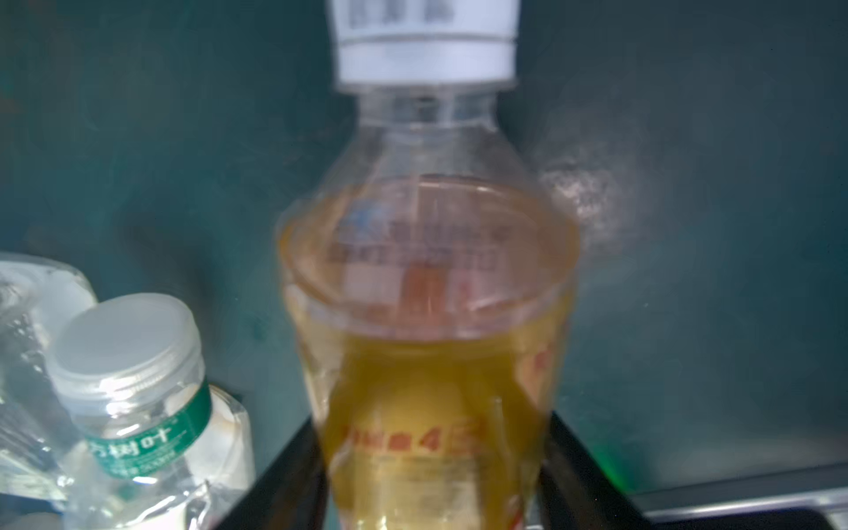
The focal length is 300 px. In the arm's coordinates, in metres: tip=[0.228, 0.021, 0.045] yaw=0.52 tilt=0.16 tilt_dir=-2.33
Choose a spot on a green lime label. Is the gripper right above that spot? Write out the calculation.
Green lime label: pixel (130, 457)
Where the gripper would land: (436, 324)
Error right in the picture ≈ -0.114 m
Error up in the picture ≈ -0.035 m
Picture right, in the arm's axes = (cos(yaw), sin(yaw)) = (cos(0.52), sin(0.52)) = (0.868, 0.497)
Picture up, in the arm's axes = (-sin(yaw), cos(yaw)) = (-0.497, 0.868)
Move = error right · picture right + error up · picture up = -0.114 · (0.868, 0.497) + (-0.035) · (-0.497, 0.868) = (-0.082, -0.087) m
Target = tip + move = (0.228, 0.021) + (-0.082, -0.087) = (0.146, -0.066) m
Length of the move = √((-0.082)² + (-0.087)²) = 0.120 m
Lined up (within 0.02 m)? 0.120 ≥ 0.02, so no
